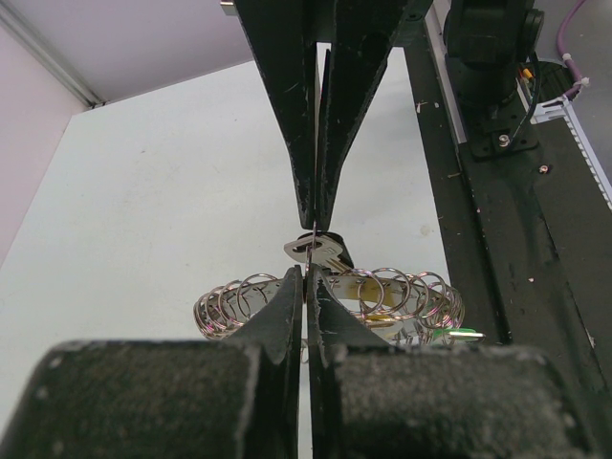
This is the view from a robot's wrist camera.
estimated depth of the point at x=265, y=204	51 centimeters.
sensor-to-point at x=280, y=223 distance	49 centimeters.
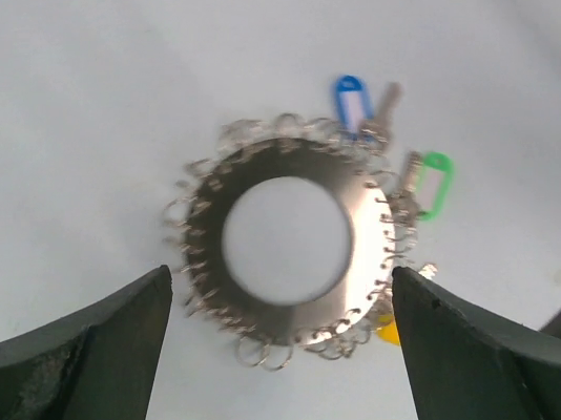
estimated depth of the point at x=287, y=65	29 centimeters.
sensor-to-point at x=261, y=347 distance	27 centimeters.
